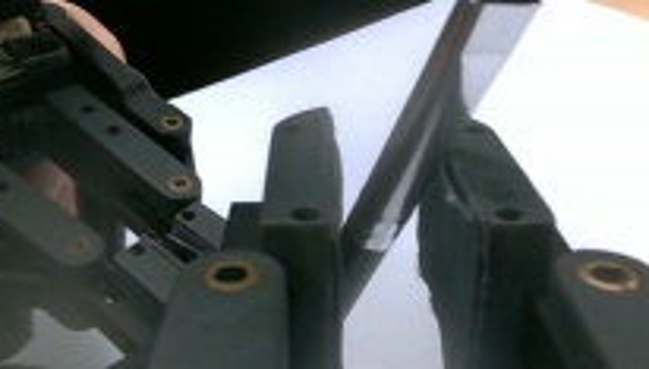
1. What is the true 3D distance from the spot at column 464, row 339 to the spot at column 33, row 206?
About 0.092 meters
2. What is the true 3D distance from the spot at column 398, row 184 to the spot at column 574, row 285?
About 0.023 meters
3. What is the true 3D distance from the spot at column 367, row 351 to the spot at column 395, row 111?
About 0.185 meters
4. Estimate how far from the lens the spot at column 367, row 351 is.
About 0.281 meters
